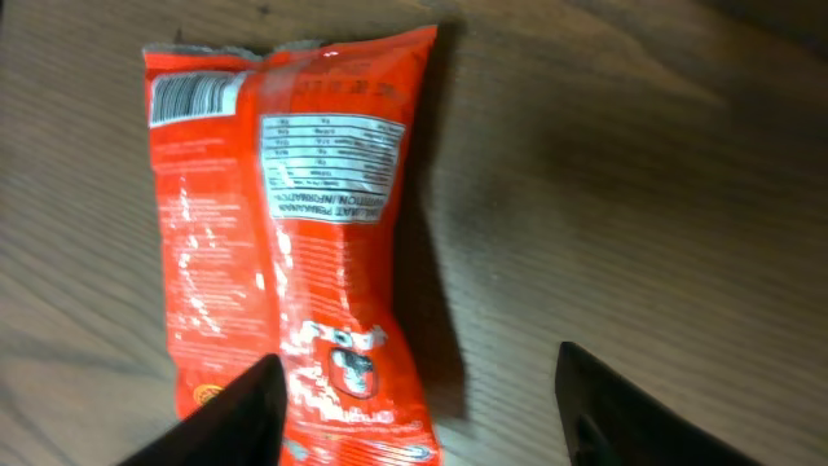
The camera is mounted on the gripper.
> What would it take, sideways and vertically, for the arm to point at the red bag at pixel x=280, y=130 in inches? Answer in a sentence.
Move 1.5 inches left and 1.9 inches up.
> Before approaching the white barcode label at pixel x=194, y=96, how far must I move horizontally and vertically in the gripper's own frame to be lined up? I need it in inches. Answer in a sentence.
The gripper should go 2.7 inches left and 2.2 inches up.
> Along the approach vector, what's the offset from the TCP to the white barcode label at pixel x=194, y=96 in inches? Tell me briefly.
Estimated 2.6 inches.
